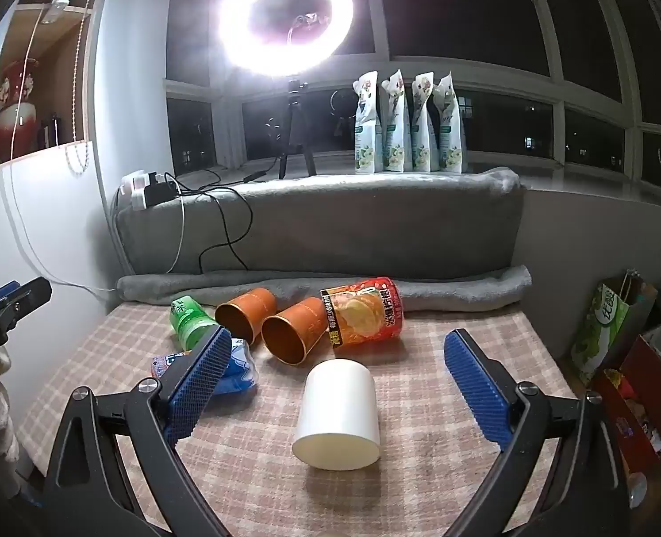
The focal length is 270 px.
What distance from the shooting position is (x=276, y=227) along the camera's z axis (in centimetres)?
44.4

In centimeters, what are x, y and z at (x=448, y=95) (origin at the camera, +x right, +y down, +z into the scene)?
(25.2, -36.7, 45.8)

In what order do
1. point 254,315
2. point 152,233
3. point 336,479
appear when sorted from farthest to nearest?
1. point 152,233
2. point 254,315
3. point 336,479

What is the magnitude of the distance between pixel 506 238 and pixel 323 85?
0.976 meters

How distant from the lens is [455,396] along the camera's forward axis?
0.261 metres

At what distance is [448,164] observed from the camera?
518 mm

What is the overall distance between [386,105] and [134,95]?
68.8 centimetres

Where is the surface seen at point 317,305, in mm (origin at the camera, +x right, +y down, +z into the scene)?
(-18, 50, 371)

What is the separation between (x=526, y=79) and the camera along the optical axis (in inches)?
30.33

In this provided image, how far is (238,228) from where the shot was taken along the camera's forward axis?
452mm

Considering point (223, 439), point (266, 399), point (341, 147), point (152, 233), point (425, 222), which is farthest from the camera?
point (341, 147)

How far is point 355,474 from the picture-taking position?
0.644 feet

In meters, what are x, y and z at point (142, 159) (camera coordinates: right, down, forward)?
(-0.538, -0.302, 0.594)

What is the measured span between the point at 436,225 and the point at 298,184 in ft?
0.754

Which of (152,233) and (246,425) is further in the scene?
(152,233)

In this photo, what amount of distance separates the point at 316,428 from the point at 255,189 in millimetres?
375

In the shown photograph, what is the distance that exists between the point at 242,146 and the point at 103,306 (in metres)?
0.937

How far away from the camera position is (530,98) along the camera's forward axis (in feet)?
2.694

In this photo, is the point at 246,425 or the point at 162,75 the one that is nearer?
the point at 246,425

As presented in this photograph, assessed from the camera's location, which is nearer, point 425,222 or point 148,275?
point 425,222

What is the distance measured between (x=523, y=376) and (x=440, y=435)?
0.451ft

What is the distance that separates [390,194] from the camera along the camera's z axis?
1.298 feet

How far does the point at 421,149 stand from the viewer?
20.27 inches
